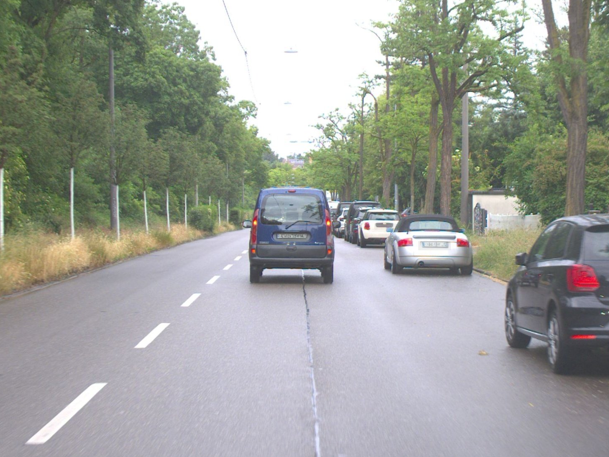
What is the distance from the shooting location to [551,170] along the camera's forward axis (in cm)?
4997

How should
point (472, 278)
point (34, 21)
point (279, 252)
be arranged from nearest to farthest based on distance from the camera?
point (279, 252), point (472, 278), point (34, 21)

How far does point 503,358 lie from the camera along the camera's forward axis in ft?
46.4

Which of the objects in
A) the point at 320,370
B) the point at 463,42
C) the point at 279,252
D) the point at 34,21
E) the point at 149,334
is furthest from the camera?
the point at 34,21

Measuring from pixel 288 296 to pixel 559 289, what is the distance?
410 inches

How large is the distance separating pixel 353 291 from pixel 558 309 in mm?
11290

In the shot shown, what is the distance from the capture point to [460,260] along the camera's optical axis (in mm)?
31337

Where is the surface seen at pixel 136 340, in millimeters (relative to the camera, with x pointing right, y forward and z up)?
(-1853, 15756, -1217)

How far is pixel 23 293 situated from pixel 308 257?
5.25 meters

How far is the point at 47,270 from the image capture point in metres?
27.9

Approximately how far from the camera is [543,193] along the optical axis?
55.4m

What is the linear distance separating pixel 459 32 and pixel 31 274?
82.0ft

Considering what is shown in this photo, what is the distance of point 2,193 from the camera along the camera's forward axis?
48.9 m

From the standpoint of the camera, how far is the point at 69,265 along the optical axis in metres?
30.3

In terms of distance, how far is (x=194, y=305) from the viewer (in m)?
20.8

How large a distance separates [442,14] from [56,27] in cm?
3268

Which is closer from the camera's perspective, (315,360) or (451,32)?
(315,360)

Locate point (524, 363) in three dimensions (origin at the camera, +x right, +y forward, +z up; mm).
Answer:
(2126, 13860, -1297)

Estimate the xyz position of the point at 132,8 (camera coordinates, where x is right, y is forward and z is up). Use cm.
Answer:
(-818, 6818, 1040)

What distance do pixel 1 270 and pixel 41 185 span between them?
36.4 metres

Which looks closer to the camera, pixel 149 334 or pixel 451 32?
pixel 149 334

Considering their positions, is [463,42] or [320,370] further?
[463,42]

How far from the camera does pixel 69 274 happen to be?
29943 mm
